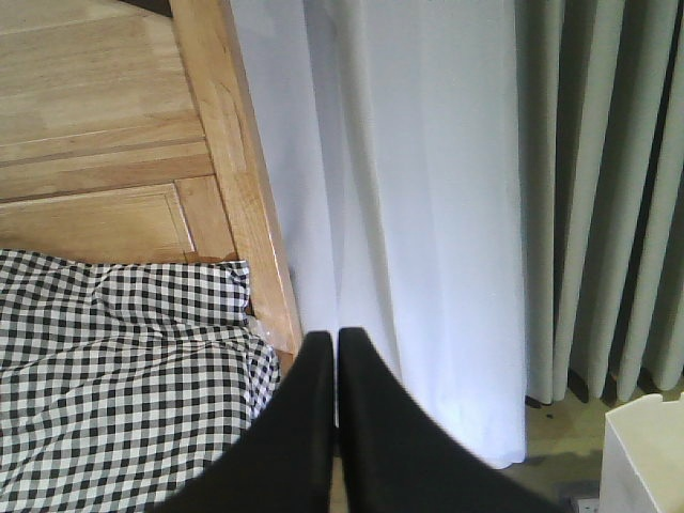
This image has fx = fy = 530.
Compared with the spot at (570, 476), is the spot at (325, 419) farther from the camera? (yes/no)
no

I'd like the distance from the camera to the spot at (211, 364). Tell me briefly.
Maybe 70.7 centimeters.

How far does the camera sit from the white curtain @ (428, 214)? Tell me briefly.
Maybe 89.0 centimeters.

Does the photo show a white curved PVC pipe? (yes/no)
no

